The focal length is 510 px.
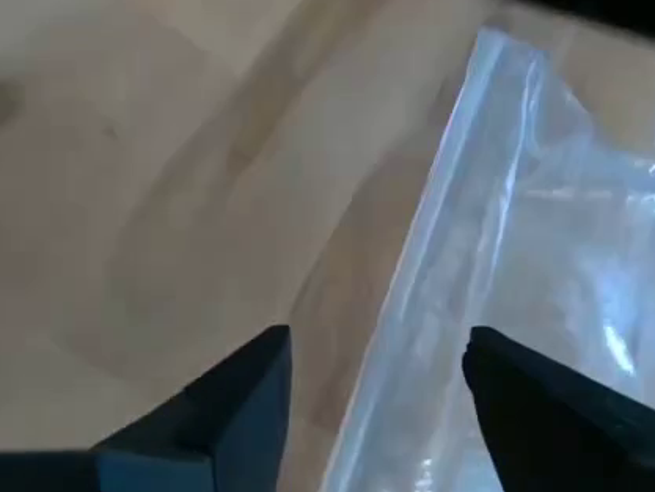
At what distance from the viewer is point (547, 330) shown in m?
0.159

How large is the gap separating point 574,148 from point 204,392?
6.77 inches

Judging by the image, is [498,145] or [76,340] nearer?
[76,340]

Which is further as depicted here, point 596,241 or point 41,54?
point 596,241

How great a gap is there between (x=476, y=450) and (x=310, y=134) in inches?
3.93

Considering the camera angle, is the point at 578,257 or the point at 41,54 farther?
the point at 578,257

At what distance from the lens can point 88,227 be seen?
0.117 m

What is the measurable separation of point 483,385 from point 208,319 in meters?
0.064

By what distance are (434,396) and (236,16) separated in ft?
0.403

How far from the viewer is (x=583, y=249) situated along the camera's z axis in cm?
17.6

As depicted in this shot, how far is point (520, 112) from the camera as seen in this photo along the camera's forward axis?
18.6 cm

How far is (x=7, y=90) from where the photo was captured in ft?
0.393

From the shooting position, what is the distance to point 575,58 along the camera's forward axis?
20.9 cm

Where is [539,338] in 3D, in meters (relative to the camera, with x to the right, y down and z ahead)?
(0.066, 0.029, 0.157)

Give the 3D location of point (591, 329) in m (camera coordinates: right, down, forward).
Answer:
(0.088, 0.028, 0.166)

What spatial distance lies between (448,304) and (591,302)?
5.9 cm

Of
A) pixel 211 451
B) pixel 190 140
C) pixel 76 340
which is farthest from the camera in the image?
pixel 190 140

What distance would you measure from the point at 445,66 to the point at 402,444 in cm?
12.6

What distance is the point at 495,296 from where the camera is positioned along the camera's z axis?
0.155 m

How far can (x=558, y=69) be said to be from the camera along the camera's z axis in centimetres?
20.3

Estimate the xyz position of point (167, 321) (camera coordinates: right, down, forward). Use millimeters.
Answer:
(-37, 17, 117)

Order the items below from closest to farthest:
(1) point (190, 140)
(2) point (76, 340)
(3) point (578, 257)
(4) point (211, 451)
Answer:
1. (4) point (211, 451)
2. (2) point (76, 340)
3. (1) point (190, 140)
4. (3) point (578, 257)

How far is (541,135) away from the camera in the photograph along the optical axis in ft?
0.612
